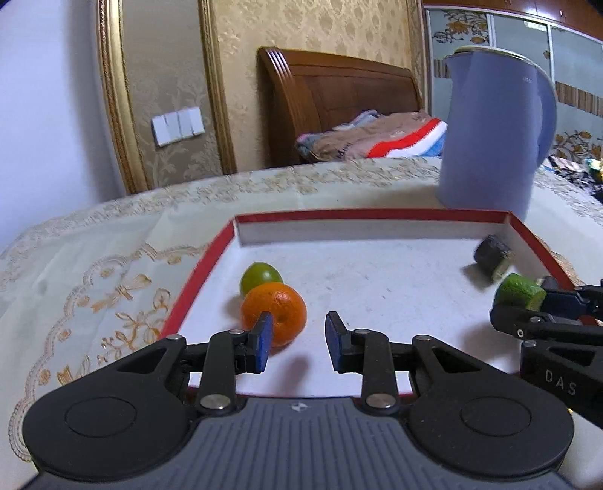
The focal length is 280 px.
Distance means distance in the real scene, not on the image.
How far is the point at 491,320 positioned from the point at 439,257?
0.10 metres

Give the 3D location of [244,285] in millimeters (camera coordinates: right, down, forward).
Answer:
(-42, 26, 213)

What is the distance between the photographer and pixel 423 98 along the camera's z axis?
2.48 metres

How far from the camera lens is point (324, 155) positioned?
98.1 cm

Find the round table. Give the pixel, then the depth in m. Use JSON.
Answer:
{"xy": [94, 264], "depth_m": 0.303}

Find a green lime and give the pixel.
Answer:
(260, 277)

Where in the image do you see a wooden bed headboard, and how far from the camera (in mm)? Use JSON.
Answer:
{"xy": [339, 101], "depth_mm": 1257}

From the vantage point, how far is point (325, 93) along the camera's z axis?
1.18 metres

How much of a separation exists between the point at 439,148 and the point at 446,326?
138.6 cm

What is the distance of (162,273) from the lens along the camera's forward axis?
274 mm

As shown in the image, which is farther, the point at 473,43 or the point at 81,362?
the point at 473,43

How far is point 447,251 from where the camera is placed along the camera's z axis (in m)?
0.26

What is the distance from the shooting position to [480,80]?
0.24 meters

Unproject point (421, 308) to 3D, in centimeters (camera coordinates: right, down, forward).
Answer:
(9.7, 4.5, 20.5)

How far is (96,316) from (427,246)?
34.5cm

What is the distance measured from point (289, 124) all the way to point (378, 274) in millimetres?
950

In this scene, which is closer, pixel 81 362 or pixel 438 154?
pixel 81 362

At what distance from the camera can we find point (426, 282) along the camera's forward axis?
0.751 ft

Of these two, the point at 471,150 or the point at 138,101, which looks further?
the point at 138,101
